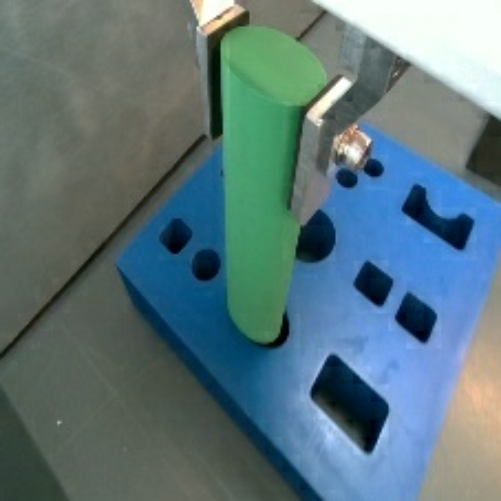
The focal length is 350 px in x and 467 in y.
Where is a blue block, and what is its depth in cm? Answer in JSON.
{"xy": [352, 409], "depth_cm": 25.1}
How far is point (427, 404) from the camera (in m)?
0.211
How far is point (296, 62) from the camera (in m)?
0.129
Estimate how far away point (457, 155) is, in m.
0.379
